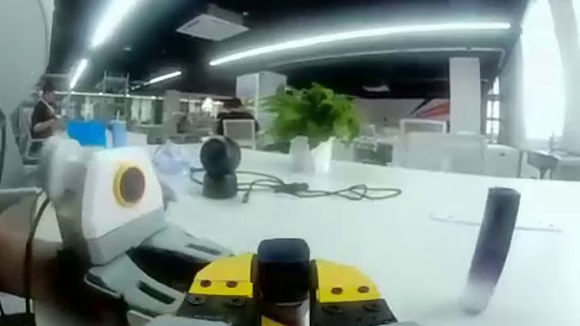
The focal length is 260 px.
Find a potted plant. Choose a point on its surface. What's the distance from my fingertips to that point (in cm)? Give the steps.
Where the fingertips would meet: at (316, 238), depth: about 12.8 cm
Potted plant: at (314, 115), depth: about 84.5 cm
Forward = object depth - fingertip depth = 84.5 - 12.8 = 71.7 cm
Right of the fingertips: about 5.1 cm
Down from the fingertips: about -10.8 cm
Distance = sqrt(forward^2 + right^2 + down^2) = sqrt(71.7^2 + 5.1^2 + (-10.8)^2) = 72.7 cm
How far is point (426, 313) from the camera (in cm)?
18.6
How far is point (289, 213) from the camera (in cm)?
50.1
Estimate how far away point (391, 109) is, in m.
4.858
